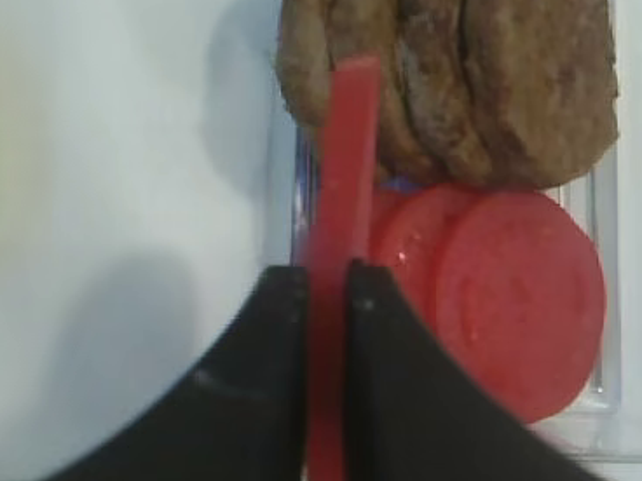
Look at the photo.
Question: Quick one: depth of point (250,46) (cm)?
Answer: 31.7 cm

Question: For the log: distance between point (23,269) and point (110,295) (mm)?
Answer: 32 mm

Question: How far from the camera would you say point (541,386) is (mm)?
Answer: 306 mm

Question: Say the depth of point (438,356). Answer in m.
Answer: 0.092 m

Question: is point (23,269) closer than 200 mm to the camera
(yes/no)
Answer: No

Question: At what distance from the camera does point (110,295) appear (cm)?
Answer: 31.2 cm

